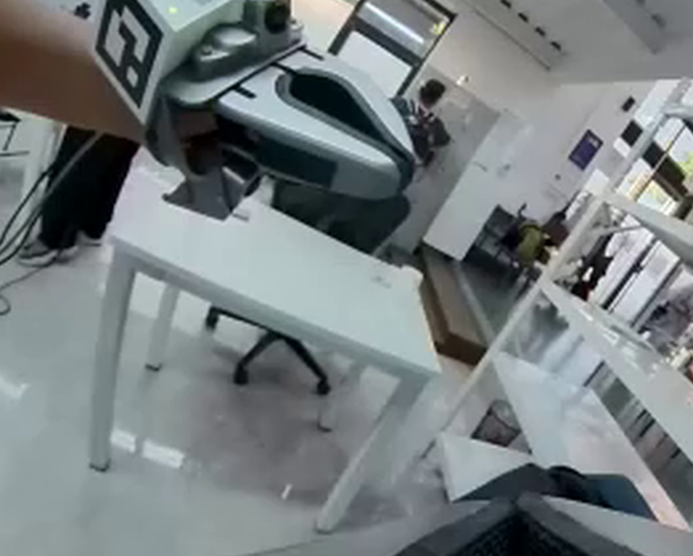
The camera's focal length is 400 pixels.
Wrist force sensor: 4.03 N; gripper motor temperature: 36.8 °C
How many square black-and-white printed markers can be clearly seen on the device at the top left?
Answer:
One
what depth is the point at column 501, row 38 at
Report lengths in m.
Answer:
3.97
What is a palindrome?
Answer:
A palindrome is a word or phrase that reads the same forwards and backwards, such as "level".
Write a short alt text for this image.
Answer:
Tilted view of a white table in a bright room
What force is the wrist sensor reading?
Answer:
4.03 N
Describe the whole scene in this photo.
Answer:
This is a tilted view of a bright indoor room with a glossy pale floor, a white table and a wheeled chair base behind it. A grey and black device with a printed marker is held up close to the camera at the top left, and white shelving stands on the right. People can be seen in the background, and daylight comes in through glass on the far right.
